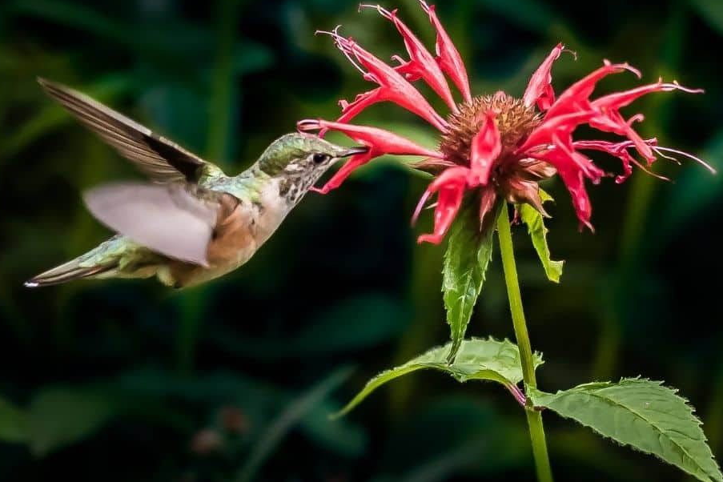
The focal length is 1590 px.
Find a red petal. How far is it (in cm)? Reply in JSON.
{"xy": [368, 140], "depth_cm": 36.2}
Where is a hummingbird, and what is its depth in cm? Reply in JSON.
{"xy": [186, 201], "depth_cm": 34.4}
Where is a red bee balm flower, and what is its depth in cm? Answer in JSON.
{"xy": [492, 127], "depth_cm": 33.6}
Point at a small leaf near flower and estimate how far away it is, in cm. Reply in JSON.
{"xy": [642, 424], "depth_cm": 31.2}
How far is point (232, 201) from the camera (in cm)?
37.1
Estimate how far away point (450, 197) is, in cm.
33.2
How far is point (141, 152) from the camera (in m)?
0.38
